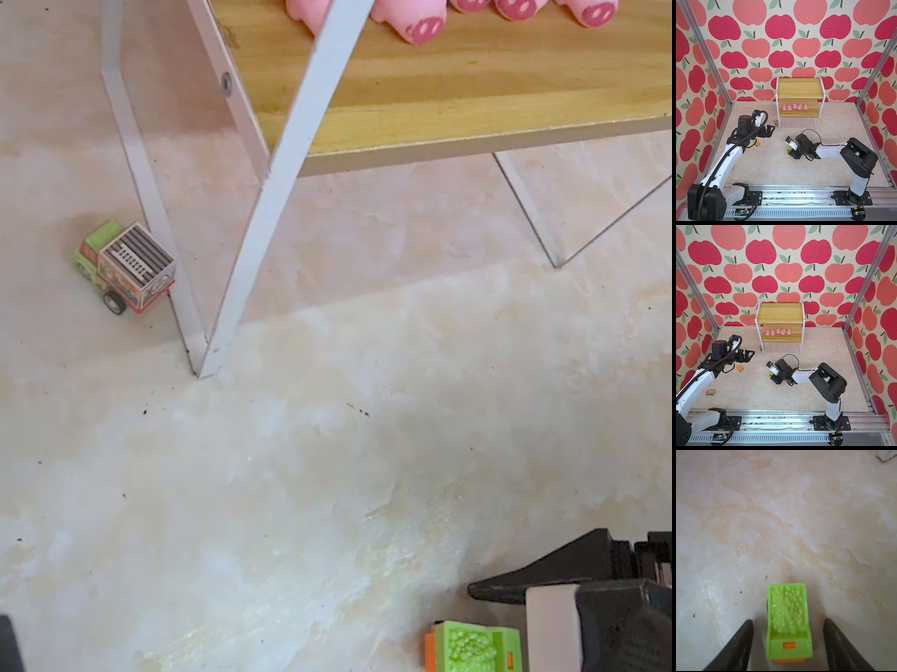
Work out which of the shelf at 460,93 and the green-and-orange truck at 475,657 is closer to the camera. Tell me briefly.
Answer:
Pretty sure it's the shelf.
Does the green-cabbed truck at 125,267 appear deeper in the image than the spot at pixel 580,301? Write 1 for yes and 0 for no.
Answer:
0
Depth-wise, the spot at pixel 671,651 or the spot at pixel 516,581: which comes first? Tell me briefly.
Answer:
The spot at pixel 671,651 is closest.
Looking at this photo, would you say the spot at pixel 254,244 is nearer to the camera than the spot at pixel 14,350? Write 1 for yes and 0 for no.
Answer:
1
